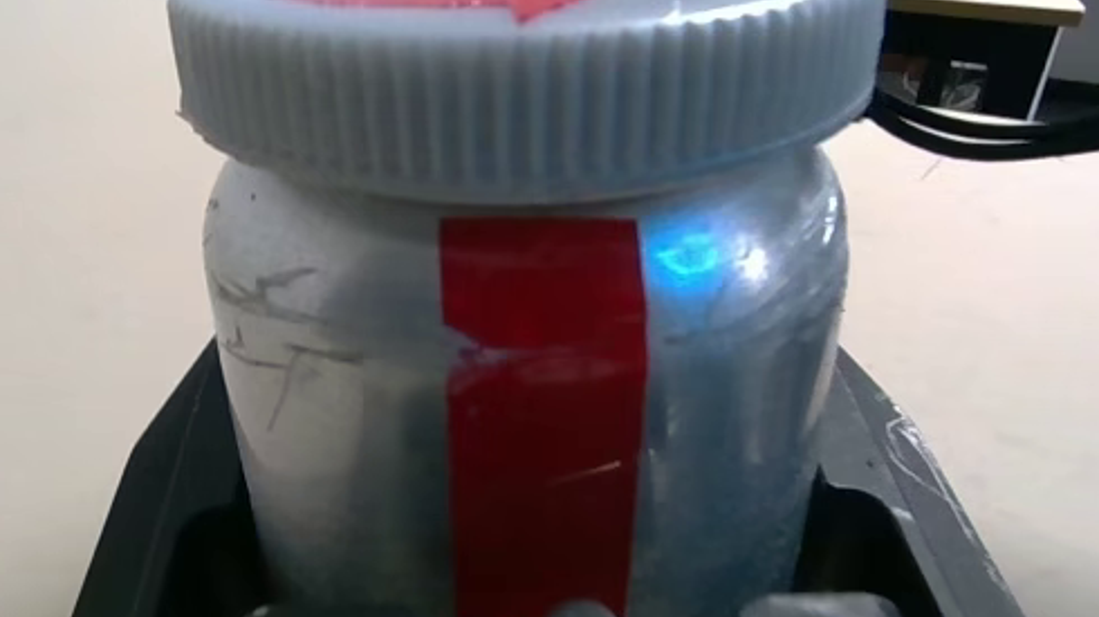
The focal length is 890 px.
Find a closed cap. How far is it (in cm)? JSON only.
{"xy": [525, 50], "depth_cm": 5.8}
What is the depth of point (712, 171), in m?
0.064
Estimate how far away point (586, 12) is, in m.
0.061
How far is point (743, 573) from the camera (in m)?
0.079
